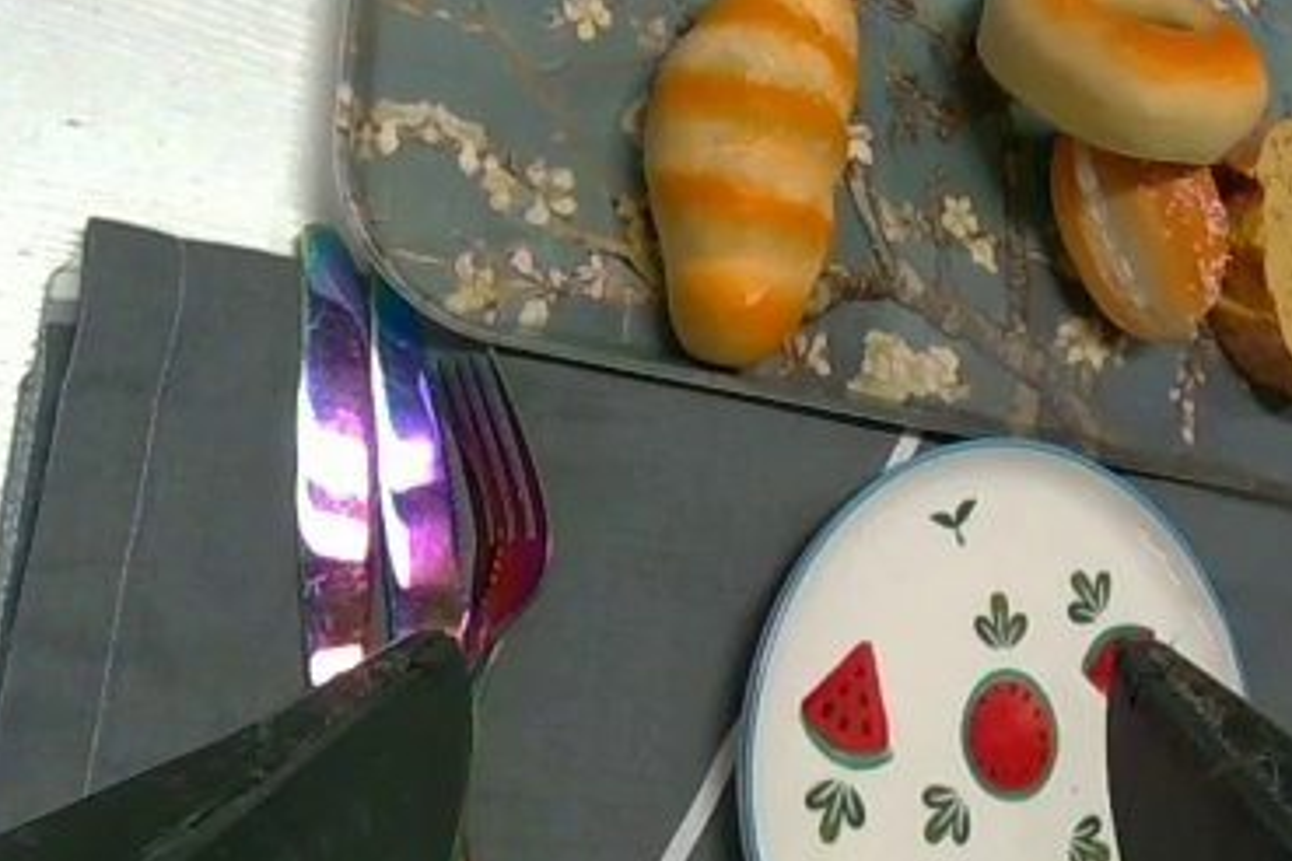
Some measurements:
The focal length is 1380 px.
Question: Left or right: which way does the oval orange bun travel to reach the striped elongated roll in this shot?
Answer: left

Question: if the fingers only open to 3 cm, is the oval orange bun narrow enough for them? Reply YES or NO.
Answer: NO

